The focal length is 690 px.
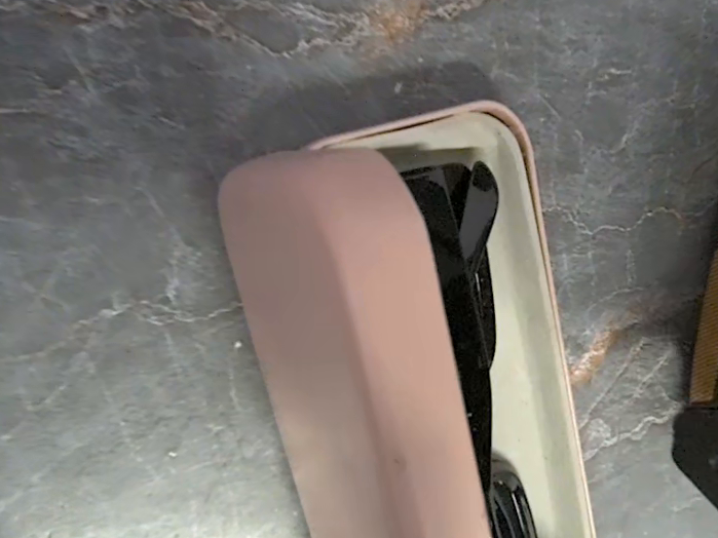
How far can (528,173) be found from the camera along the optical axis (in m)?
0.192

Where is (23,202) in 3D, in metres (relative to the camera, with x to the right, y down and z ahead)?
(-0.068, -0.012, 0.162)

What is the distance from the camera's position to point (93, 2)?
6.35 inches

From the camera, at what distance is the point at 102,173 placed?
16.6 centimetres

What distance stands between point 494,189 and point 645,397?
9.5 centimetres

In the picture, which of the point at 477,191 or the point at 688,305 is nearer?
the point at 477,191

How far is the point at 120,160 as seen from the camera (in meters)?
0.166

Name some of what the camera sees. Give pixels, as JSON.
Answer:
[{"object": "open pink case", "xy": [367, 393]}]

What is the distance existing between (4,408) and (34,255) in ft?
0.105

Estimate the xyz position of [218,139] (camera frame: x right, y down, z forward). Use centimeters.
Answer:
(-3.1, -2.8, 17.2)

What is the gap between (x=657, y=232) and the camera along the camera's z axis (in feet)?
0.708

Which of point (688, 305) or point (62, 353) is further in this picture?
point (688, 305)

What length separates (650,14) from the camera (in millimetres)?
204

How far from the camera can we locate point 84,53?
0.162 m

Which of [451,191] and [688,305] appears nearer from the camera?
[451,191]

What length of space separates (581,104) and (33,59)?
0.138m

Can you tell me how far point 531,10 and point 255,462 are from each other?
0.137m

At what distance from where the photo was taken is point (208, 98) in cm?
17.0
